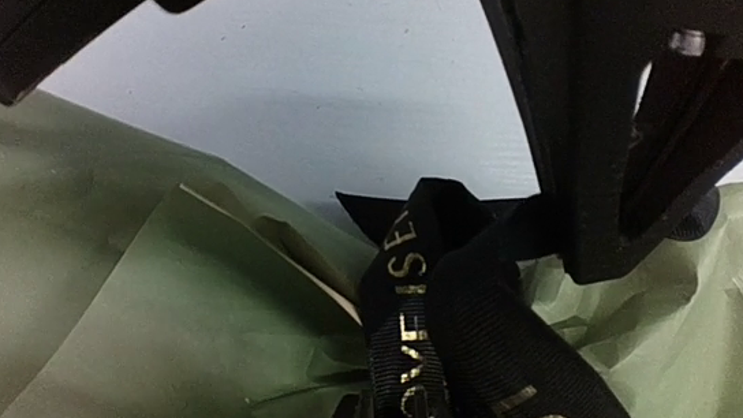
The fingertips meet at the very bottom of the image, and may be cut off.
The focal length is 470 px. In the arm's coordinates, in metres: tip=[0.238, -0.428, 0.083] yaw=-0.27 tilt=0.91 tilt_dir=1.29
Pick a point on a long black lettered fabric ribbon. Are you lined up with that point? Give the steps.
Long black lettered fabric ribbon: pixel (473, 376)
Going straight down, the gripper lands at: (396, 401)
Error right in the picture ~ 0.014 m
Error up in the picture ~ 0.007 m
Picture right, in the arm's axes = (cos(yaw), sin(yaw)) = (cos(-0.27), sin(-0.27)) = (0.964, -0.267)
Picture up, in the arm's axes = (-sin(yaw), cos(yaw)) = (0.267, 0.964)
Move = error right * picture right + error up * picture up = 0.014 * (0.964, -0.267) + 0.007 * (0.267, 0.964) = (0.015, 0.003) m
Goal = tip + move = (0.238, -0.428) + (0.015, 0.003) = (0.253, -0.425) m
Length of the move = sqrt(0.015**2 + 0.003**2) = 0.015 m
Lined up (within 0.02 m)? 0.015 < 0.02, so yes
